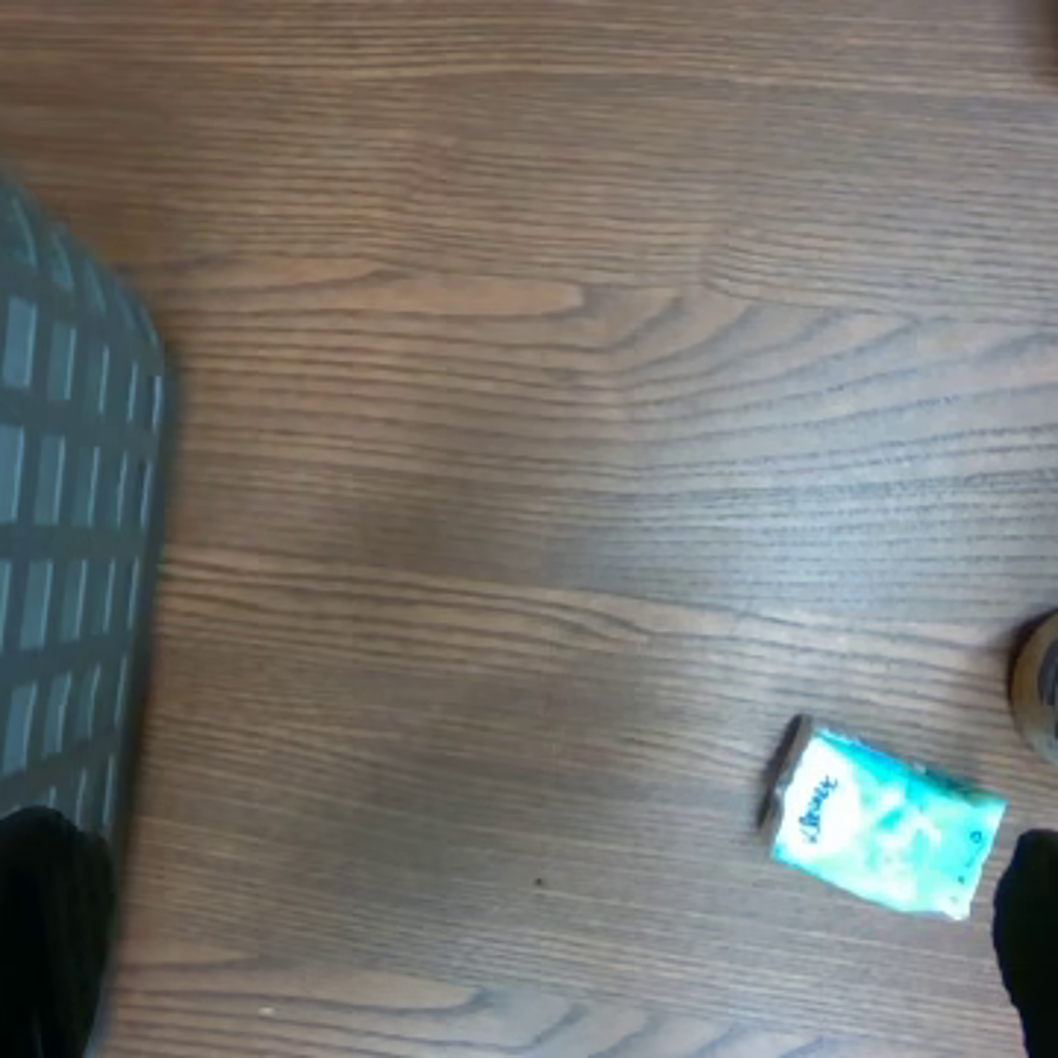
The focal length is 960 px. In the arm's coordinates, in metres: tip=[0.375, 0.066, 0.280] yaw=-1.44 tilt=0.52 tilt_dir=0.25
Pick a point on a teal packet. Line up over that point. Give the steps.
Teal packet: at (883, 827)
Spot straight below the gripper: (589, 658)
Error right in the picture ≈ 0.106 m
Error up in the picture ≈ -0.057 m
Picture right, in the arm's axes = (cos(yaw), sin(yaw)) = (cos(-1.44), sin(-1.44)) = (0.130, -0.991)
Picture up, in the arm's axes = (-sin(yaw), cos(yaw)) = (0.991, 0.130)
Move = error right × picture right + error up × picture up = 0.106 × (0.130, -0.991) + (-0.057) × (0.991, 0.130) = (-0.043, -0.112) m
New position = tip + move = (0.375, 0.066) + (-0.043, -0.112) = (0.332, -0.046) m
Length of the move = √((-0.043)² + (-0.112)²) = 0.120 m
Lined up before the move (within 0.02 m)? 0.120 ≥ 0.02, so no
